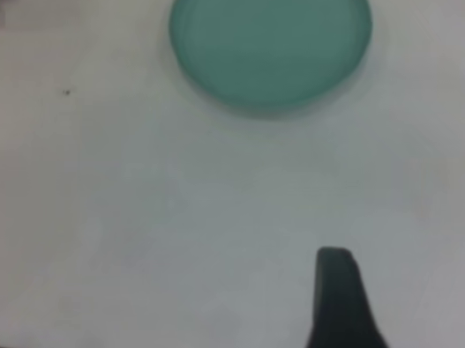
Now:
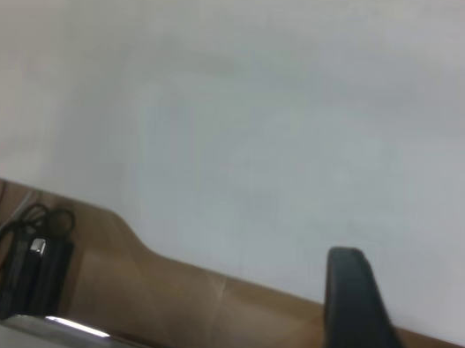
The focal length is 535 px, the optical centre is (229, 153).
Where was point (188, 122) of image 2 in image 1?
[137, 251]
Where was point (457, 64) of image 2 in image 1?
[389, 166]
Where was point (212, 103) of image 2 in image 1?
[159, 229]
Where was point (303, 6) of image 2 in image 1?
[238, 126]
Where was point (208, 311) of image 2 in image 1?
out of view
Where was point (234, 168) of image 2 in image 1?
[187, 295]
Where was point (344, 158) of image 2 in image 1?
[296, 270]
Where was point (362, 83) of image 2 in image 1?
[303, 193]
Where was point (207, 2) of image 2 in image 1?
[147, 131]
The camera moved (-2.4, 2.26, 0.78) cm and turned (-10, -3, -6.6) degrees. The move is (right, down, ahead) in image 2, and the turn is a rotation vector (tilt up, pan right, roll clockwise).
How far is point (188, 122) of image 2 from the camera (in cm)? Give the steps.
Match in image 1: (137, 251)
Lens distortion: small
Without the rotation = (137, 251) rotated by (10, 3, 6.6) degrees = (162, 147)
Disparity in x = 162 - 188 = -26 px
Pixels from centre = 162 - 229 = -67 px
Depth = (focal length × move right - pixels from centre × move ahead) / disparity = (535 × (-2.4) - (-67) × 0.78) / (-26) = (-1284 - (-52.26)) / (-26) = -1231.74 / (-26) = 47.4 cm
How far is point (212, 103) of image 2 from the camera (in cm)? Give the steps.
Match in image 1: (159, 229)
Lens distortion: small
Without the rotation = (159, 229) rotated by (10, 3, 6.6) degrees = (185, 128)
Disparity in x = 185 - 212 = -27 px
Pixels from centre = 185 - 229 = -44 px
Depth = (focal length × move right - pixels from centre × move ahead) / disparity = (535 × (-2.4) - (-44) × 0.78) / (-27) = (-1284 - (-34.32)) / (-27) = -1249.68 / (-27) = 46.3 cm
